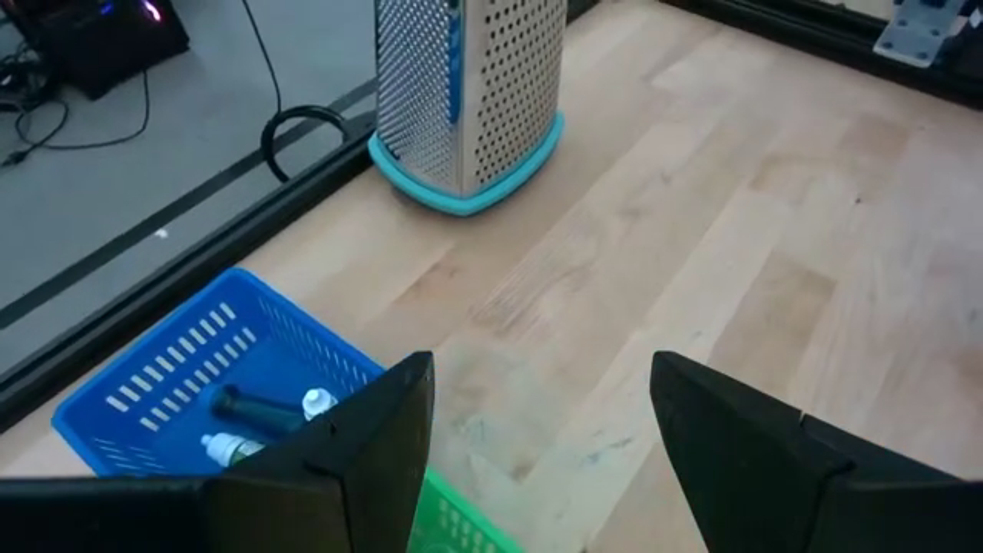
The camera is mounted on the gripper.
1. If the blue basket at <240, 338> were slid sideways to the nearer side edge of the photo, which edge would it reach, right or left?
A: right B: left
B
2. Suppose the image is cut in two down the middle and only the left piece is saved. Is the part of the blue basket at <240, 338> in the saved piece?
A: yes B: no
A
